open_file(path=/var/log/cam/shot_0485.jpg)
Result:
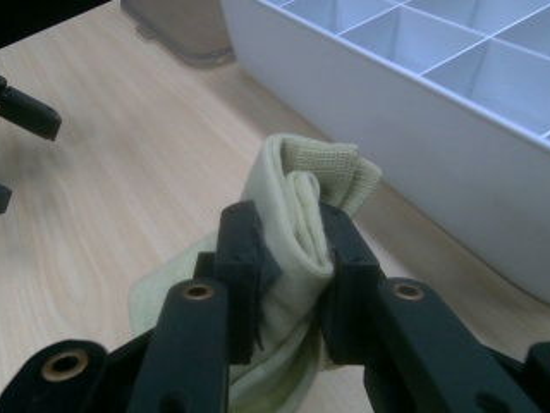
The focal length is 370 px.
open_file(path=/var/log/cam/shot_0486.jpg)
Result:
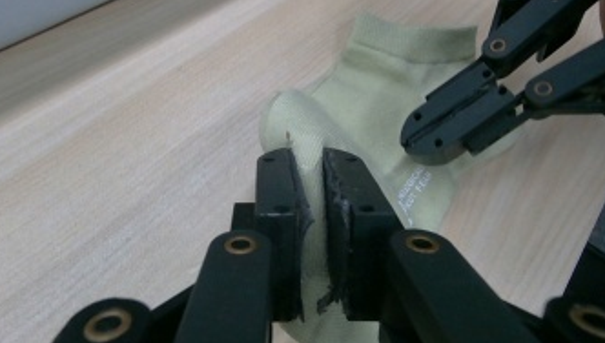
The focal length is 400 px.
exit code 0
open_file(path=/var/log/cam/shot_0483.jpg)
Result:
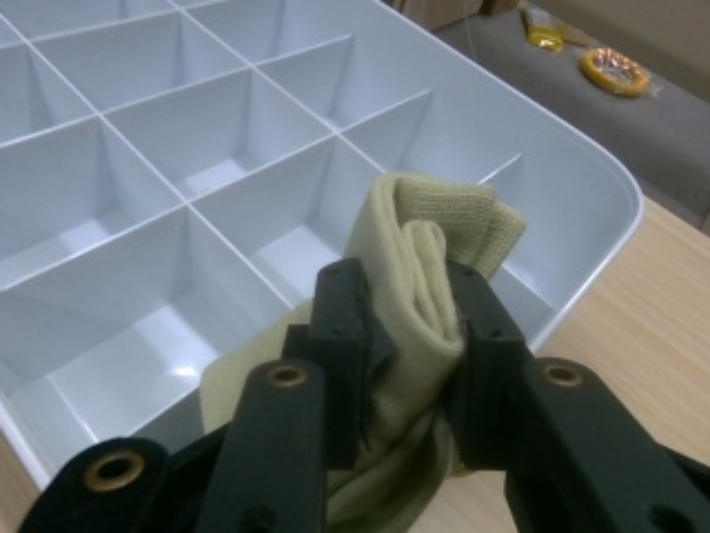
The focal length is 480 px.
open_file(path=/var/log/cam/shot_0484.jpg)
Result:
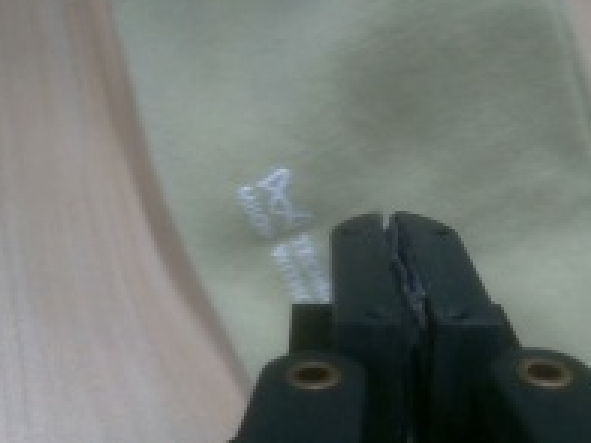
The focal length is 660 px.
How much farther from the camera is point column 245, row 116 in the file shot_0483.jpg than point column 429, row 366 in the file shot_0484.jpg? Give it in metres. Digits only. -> 0.183
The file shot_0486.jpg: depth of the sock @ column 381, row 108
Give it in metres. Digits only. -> 0.191
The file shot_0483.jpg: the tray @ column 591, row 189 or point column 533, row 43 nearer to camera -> tray @ column 591, row 189
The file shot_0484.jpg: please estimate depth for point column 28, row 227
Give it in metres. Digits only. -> 0.157
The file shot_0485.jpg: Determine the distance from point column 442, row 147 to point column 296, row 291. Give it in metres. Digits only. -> 0.107
